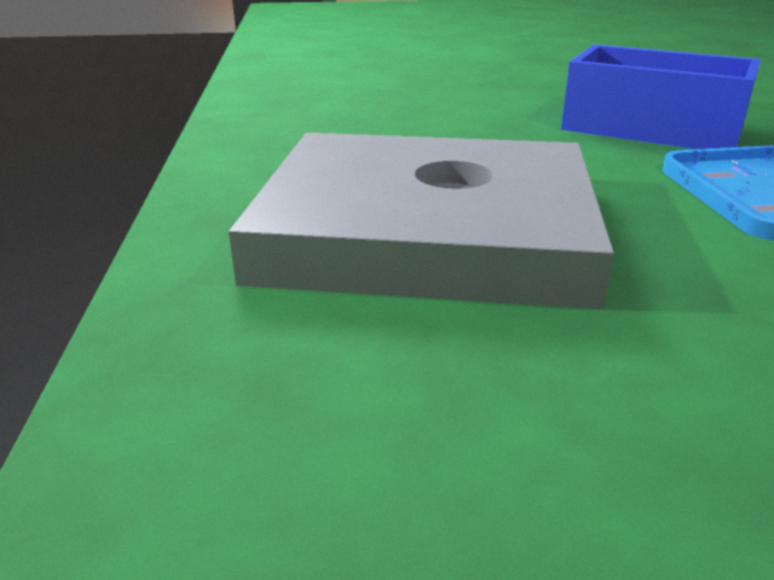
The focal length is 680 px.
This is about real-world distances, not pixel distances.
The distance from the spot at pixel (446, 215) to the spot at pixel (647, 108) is 287 mm.
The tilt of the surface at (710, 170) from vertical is 90°.
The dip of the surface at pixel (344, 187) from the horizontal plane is 0°.
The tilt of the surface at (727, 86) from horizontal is 90°.
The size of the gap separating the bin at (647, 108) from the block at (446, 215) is 128 mm.
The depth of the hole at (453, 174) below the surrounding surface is 15 mm.
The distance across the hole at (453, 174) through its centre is 48 mm.
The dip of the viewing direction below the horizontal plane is 30°.
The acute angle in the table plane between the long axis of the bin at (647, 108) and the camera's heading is 61°.
